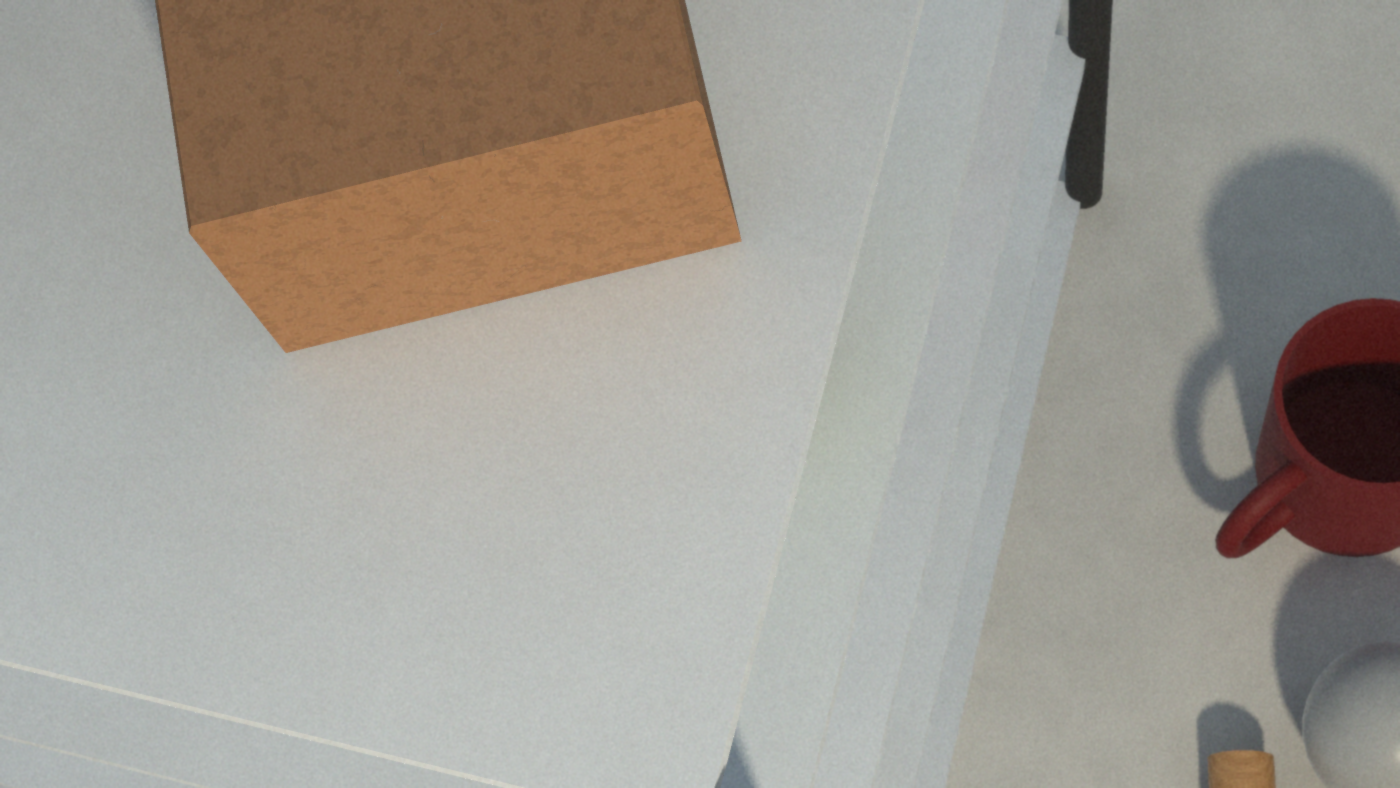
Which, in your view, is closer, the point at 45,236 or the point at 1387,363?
the point at 45,236

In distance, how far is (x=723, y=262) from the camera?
49.2 centimetres

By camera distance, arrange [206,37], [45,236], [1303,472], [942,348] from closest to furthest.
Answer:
[206,37] → [45,236] → [942,348] → [1303,472]

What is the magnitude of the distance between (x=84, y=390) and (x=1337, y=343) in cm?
59.5

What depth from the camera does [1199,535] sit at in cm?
100.0

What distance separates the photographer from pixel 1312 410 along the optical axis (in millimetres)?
1008

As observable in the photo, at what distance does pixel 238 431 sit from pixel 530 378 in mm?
59

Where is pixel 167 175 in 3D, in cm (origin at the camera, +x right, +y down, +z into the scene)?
(-11.0, -4.5, 51.4)

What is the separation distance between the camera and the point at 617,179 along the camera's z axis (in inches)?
17.93

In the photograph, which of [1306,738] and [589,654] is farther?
[1306,738]

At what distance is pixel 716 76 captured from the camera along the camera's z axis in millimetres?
506

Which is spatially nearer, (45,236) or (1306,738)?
(45,236)

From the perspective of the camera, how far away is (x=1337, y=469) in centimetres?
99.8

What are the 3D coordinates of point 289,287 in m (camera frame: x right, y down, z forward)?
(-0.077, -0.020, 0.469)

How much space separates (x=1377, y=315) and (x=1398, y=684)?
139 millimetres

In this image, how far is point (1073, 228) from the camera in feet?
3.427

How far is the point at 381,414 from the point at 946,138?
0.674 ft

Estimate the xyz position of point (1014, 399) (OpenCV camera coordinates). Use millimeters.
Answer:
(129, 2, 1023)

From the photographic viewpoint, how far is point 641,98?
17.20 inches

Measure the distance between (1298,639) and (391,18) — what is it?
628 mm

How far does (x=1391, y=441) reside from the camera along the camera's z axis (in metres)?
0.999

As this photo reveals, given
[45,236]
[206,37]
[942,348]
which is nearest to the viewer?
[206,37]

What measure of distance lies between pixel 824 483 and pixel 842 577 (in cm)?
2.4
